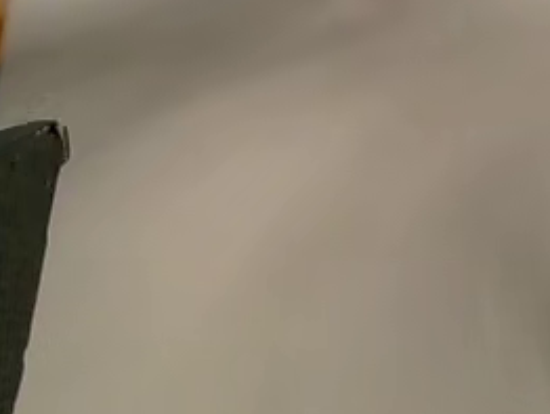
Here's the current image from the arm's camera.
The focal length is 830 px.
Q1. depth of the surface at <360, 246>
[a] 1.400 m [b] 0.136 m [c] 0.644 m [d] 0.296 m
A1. d

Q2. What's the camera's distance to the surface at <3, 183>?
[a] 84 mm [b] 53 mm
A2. a

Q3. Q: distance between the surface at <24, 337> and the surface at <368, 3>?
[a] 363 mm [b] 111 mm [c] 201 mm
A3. a

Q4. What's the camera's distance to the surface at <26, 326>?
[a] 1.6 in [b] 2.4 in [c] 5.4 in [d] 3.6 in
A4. d

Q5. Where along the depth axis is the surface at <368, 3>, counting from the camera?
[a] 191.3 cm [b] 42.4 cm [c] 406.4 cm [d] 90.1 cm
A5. b

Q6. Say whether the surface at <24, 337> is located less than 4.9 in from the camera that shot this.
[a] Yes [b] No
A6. a

